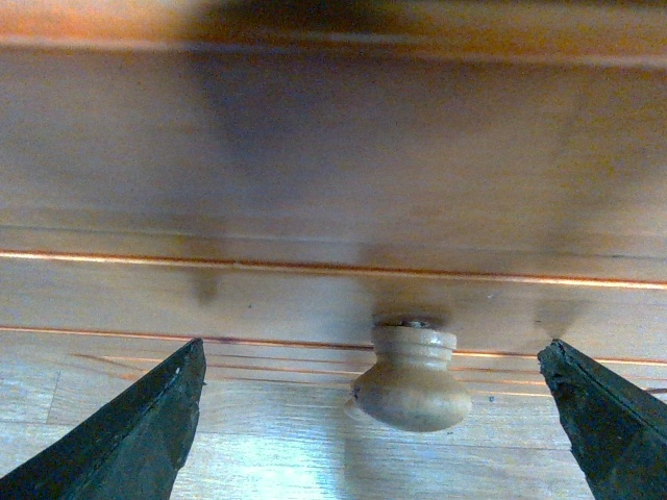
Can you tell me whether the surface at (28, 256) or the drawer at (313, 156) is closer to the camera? The drawer at (313, 156).
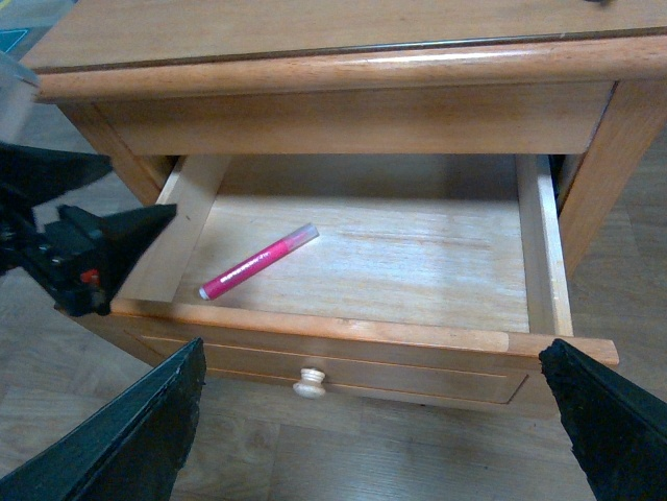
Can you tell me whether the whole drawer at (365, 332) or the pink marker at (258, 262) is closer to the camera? The whole drawer.
